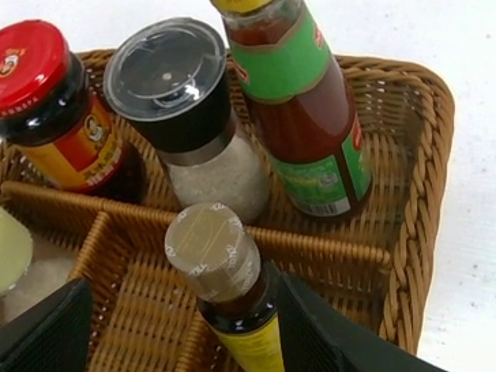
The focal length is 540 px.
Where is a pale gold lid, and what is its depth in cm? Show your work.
Location: (209, 247)
Opposite edges: (181, 213), (246, 291)
Size in pixels = sqrt((246 - 181)^2 + (291 - 213)^2) = 102 px
Physical size: about 3.6 cm
Depth = focal length * physical size / size in pixels = 540 * 3.6 / 102 = 19.1 cm
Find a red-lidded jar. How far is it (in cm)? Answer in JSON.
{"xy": [25, 81], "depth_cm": 28.0}
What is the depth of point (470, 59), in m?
0.38
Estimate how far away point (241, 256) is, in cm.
18.2
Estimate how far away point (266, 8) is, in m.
0.20
